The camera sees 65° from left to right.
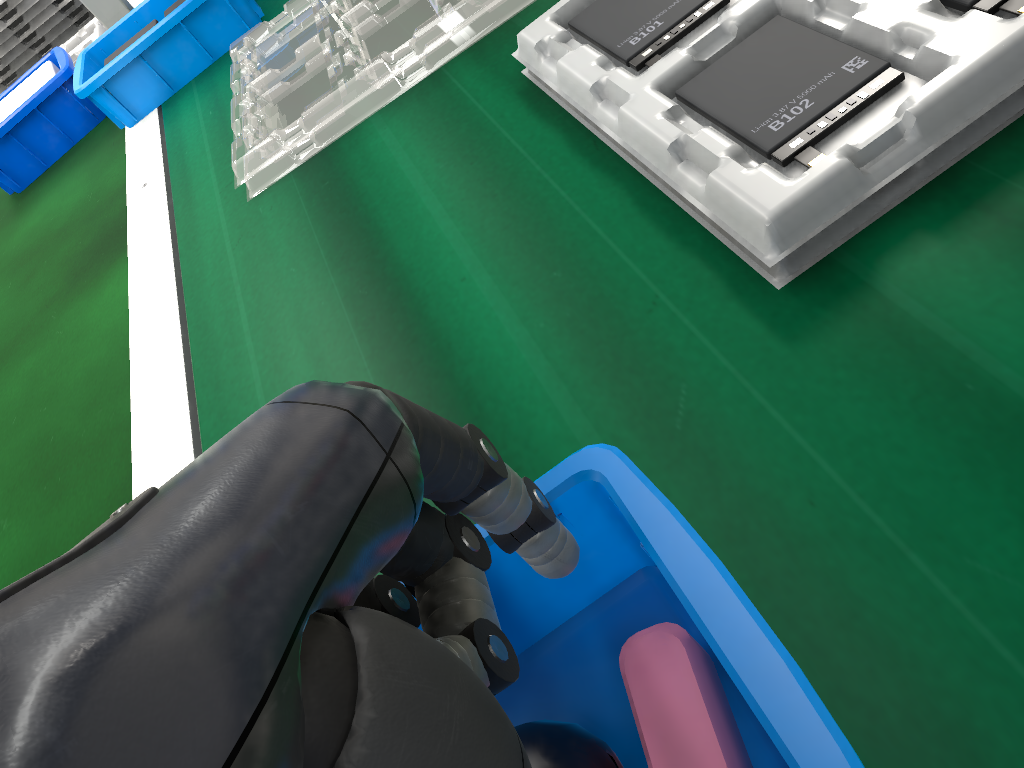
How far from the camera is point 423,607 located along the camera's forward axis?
173mm

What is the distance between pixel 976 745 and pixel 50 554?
1.488 ft

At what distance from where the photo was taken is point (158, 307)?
1.857 ft

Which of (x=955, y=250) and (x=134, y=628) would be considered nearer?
(x=134, y=628)

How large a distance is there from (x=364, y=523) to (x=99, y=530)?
1.32 inches

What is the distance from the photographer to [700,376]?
0.303 meters

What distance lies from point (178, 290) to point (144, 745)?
0.550m

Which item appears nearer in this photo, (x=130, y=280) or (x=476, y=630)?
(x=476, y=630)

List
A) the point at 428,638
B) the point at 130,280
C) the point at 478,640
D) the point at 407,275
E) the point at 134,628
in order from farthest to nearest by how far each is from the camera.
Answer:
1. the point at 130,280
2. the point at 407,275
3. the point at 478,640
4. the point at 428,638
5. the point at 134,628

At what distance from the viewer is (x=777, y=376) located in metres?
0.287

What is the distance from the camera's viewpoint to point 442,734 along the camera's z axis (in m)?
0.095

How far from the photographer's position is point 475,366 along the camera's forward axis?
368mm

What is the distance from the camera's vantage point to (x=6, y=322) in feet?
2.289

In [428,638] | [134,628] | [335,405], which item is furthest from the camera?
[335,405]

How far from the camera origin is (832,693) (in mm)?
220

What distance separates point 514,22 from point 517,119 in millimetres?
118

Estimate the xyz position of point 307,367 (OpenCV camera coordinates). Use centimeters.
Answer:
(-11.1, -0.9, 43.4)

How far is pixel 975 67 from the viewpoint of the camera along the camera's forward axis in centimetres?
28.9

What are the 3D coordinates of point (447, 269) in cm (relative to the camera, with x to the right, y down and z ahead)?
(-3.4, -6.0, 42.2)

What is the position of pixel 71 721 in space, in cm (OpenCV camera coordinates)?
(-3.7, 2.9, 6.8)

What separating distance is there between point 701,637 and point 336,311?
287 mm

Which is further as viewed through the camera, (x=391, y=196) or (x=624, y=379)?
(x=391, y=196)

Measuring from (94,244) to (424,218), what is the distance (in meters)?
0.397
